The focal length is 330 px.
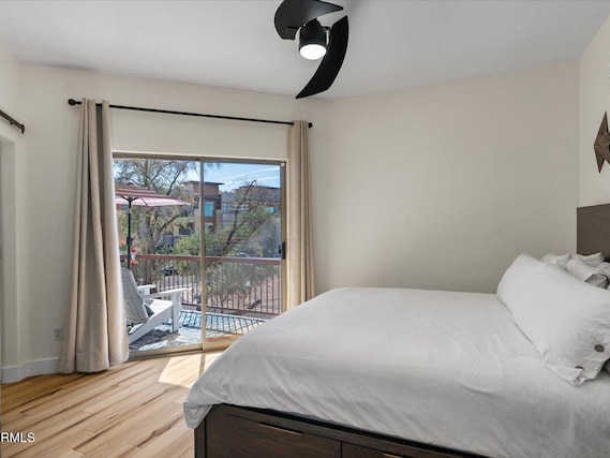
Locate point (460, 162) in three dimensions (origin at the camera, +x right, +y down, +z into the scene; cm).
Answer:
(147, -63, 310)

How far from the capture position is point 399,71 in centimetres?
293

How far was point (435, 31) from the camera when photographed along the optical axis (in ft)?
7.69

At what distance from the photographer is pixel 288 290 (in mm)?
3418

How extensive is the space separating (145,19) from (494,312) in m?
2.95

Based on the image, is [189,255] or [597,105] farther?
[189,255]

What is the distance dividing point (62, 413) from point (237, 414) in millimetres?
1512

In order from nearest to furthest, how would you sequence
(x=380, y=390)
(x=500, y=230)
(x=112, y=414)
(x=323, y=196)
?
(x=380, y=390) → (x=112, y=414) → (x=500, y=230) → (x=323, y=196)

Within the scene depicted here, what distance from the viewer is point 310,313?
1986mm

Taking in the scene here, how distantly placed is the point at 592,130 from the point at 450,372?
244cm

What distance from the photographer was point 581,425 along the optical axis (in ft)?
3.44

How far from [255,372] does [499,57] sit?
3.01 meters

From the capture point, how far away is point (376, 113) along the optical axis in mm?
3393

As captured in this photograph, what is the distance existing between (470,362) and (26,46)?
141 inches

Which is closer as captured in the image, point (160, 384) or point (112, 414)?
point (112, 414)

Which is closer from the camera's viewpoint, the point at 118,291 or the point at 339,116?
the point at 118,291

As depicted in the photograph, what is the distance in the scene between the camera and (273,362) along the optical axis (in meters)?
1.45

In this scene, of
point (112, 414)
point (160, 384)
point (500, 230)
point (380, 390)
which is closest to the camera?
point (380, 390)

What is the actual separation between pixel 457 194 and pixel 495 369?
221 cm

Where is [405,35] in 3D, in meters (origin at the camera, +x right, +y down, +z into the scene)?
(0.74, -1.41, 2.39)

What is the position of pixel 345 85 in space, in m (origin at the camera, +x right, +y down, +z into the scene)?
(0.40, -1.41, 3.21)

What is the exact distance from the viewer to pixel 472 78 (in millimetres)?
3049

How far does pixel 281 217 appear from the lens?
351 cm
